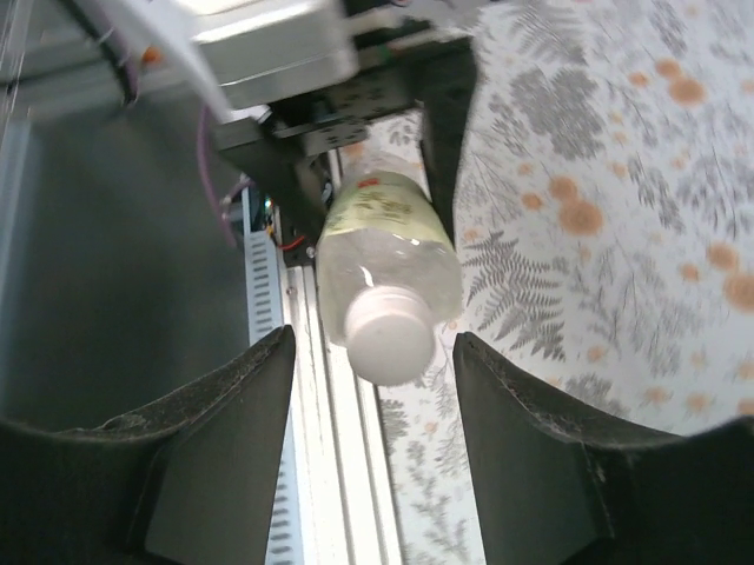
- What is the depth of the yellow-green label at column 383, row 200 relative to the white cap at column 389, row 318, as seen from the camera: closer or farther?
- farther
- With the white cap at column 389, row 318 as the fixed target, is the yellow-green label at column 383, row 200 moved down or up in the image?
- down
